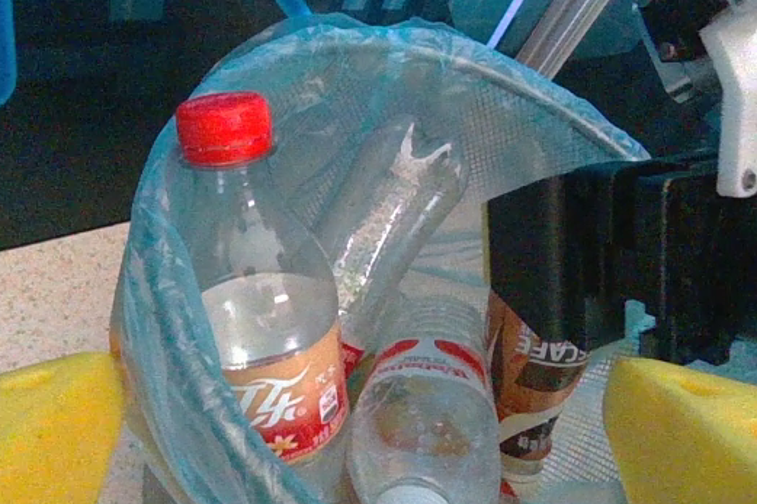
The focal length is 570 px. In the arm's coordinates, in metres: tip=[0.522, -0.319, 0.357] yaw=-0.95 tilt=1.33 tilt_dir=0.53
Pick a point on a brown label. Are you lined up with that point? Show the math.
Brown label: pixel (292, 398)
Going straight down, the gripper lands at: (271, 500)
Error right in the picture: about 0.013 m
Error up in the picture: about 0.050 m
Picture right, in the arm's axes = (cos(yaw), sin(yaw)) = (cos(-0.95), sin(-0.95)) = (0.582, -0.813)
Picture up, in the arm's axes = (-sin(yaw), cos(yaw)) = (0.813, 0.582)
Move = error right * picture right + error up * picture up = 0.013 * (0.582, -0.813) + 0.050 * (0.813, 0.582) = (0.048, 0.019) m
Goal = tip + move = (0.522, -0.319) + (0.048, 0.019) = (0.570, -0.300) m
Length of the move = sqrt(0.048^2 + 0.019^2) = 0.052 m
Lined up (within 0.02 m)? 0.052 >= 0.02, so no
